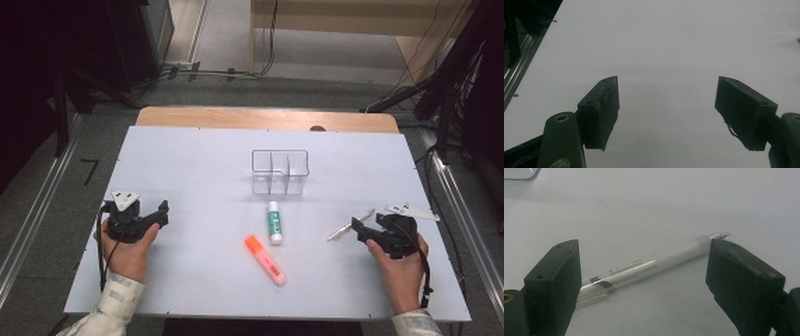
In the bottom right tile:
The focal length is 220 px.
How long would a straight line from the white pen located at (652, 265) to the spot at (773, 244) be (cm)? roughly 8.4cm
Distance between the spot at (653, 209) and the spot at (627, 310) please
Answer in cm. Straight line: 8.3cm.
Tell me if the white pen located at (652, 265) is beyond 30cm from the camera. no
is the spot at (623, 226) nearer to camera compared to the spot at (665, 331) no
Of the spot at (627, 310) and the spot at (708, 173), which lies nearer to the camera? The spot at (627, 310) is closer to the camera.
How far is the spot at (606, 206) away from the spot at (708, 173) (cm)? ~9.1cm
